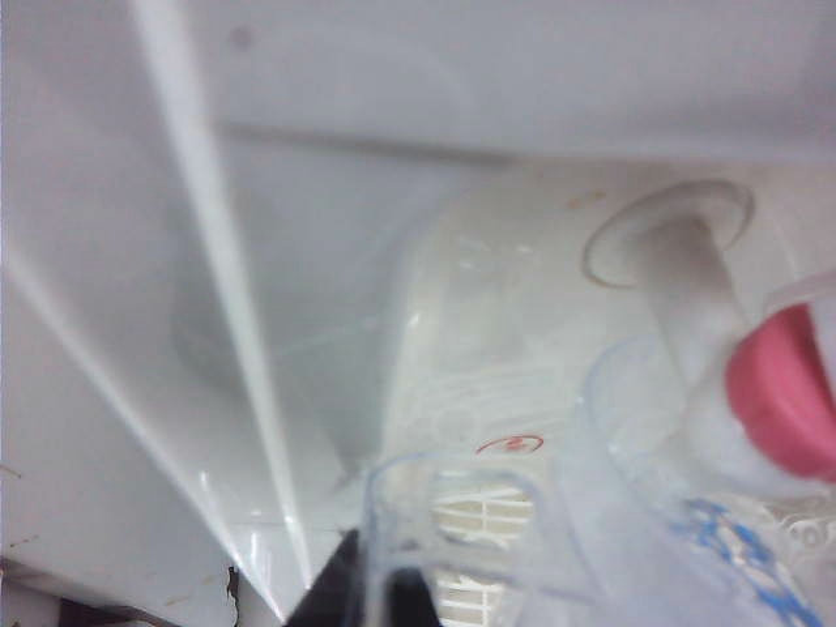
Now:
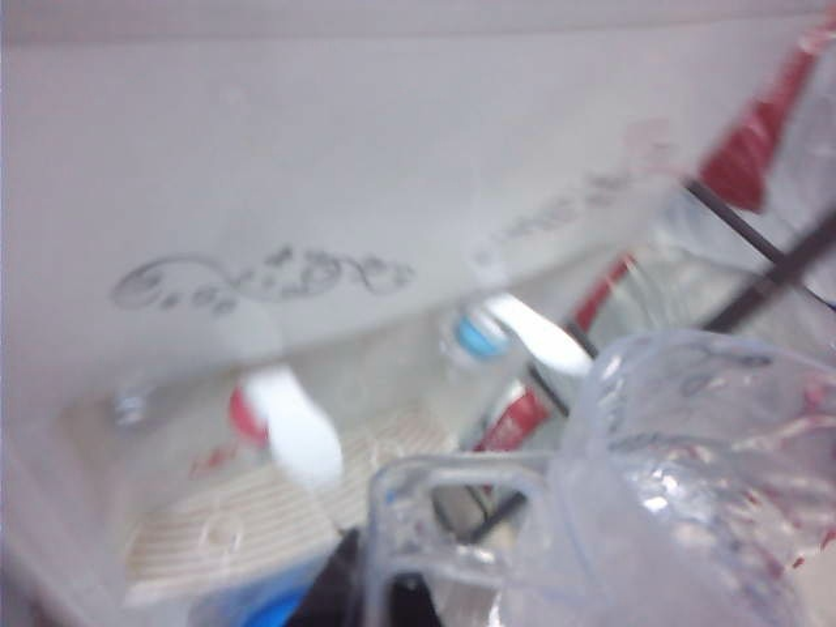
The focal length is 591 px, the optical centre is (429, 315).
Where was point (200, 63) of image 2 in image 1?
out of view
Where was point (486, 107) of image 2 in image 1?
out of view
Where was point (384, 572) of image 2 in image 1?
moved
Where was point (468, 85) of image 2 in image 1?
out of view
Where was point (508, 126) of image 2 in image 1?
out of view
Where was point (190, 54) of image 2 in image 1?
out of view
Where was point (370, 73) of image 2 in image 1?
out of view
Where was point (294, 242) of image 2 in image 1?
out of view
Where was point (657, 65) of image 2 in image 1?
out of view
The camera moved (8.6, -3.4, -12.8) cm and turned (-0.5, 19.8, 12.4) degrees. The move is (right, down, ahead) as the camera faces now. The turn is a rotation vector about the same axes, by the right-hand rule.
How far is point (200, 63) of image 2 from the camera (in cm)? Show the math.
Same point in image 1: out of view, so can't triangulate
Depth by eye ~ 10.8 cm
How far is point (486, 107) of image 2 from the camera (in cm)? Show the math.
Same point in image 1: out of view, so can't triangulate
Depth by eye ~ 15.7 cm
